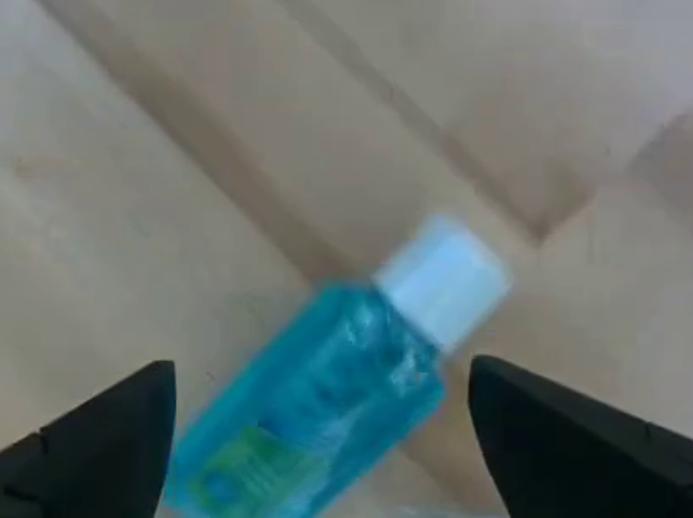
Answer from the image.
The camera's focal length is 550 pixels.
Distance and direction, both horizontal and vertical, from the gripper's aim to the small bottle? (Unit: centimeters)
0.2 cm to the right, then 0.8 cm down
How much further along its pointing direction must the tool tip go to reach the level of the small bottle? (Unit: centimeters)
1.3 cm
